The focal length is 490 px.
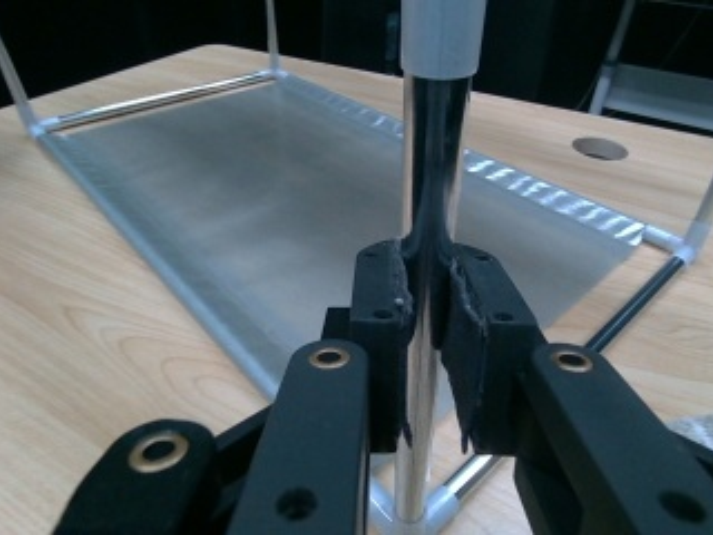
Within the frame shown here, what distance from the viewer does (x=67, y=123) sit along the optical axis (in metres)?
0.471

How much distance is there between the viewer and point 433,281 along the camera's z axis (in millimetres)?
95

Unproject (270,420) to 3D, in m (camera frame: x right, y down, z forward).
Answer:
(-0.010, 0.019, 0.060)

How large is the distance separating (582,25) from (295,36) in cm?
89.1

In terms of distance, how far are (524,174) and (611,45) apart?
1.422 metres

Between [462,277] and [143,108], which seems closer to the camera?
[462,277]

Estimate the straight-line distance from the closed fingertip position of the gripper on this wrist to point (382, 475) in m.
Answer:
0.112

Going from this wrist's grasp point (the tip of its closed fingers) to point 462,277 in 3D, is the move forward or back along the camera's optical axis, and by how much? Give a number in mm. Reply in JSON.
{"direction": "back", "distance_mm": 19}

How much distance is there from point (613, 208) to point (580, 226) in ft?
0.133

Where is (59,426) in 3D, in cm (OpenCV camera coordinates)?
(-12.8, 6.9, 21.6)

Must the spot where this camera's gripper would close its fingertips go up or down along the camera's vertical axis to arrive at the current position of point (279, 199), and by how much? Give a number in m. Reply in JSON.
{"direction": "up", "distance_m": 0.057}

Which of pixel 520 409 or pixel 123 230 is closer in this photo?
pixel 520 409

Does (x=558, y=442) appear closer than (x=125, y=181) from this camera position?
Yes

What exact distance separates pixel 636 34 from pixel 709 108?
1.079 ft

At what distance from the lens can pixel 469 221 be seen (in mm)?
338

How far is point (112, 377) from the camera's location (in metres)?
0.236

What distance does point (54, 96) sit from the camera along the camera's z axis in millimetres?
537

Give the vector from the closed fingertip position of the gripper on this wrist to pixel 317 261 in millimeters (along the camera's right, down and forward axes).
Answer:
(-39, -10, 193)

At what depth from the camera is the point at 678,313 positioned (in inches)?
10.39

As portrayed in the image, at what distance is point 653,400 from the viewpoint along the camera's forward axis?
0.720ft

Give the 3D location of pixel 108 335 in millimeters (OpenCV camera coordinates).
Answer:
(-128, 35, 258)

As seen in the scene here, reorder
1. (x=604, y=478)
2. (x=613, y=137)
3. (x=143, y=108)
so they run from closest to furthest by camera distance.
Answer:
1. (x=604, y=478)
2. (x=613, y=137)
3. (x=143, y=108)

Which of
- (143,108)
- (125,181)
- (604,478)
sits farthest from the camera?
(143,108)

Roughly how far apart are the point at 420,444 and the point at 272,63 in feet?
1.862

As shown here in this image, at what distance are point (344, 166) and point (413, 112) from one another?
1.088ft

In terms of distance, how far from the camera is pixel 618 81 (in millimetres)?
1550

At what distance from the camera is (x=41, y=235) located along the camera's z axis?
1.086 feet
